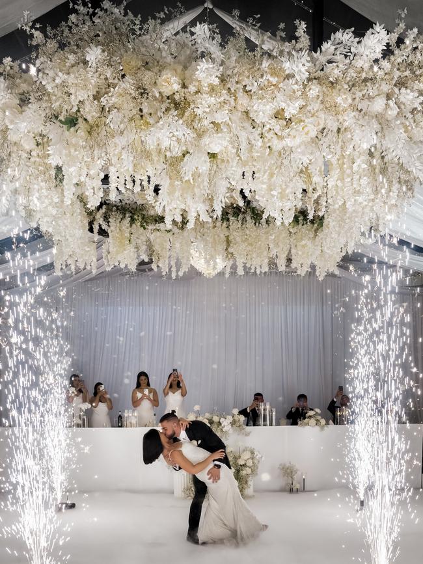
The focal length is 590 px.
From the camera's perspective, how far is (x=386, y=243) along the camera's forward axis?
577 centimetres

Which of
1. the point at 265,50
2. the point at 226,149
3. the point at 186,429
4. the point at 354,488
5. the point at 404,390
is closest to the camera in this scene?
the point at 265,50

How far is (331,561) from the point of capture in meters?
4.34

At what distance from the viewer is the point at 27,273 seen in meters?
6.88

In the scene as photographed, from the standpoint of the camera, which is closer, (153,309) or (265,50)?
(265,50)

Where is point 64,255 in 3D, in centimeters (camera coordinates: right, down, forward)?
(-116, -21, 467)

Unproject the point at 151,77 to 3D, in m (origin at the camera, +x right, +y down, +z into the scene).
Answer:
(-0.23, -0.80, 2.30)

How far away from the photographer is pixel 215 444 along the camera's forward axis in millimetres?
4828

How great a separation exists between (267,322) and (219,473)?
4.47 m

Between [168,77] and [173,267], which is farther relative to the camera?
[173,267]

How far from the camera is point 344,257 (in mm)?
7309

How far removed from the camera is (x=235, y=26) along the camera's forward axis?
8.93 ft

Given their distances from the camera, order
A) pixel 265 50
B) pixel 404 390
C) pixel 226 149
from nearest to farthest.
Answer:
1. pixel 265 50
2. pixel 226 149
3. pixel 404 390

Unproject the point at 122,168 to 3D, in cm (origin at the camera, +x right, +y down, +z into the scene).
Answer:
(-42, -53, 274)

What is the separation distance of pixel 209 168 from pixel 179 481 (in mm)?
4524

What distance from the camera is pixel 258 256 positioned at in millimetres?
5051

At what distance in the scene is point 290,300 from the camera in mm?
9031

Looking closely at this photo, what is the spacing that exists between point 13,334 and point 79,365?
133 cm

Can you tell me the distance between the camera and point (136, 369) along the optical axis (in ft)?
29.6

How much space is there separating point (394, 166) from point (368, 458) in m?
4.76

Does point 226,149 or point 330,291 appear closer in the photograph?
point 226,149

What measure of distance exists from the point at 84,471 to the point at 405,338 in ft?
16.1

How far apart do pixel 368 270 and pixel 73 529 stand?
4.84m
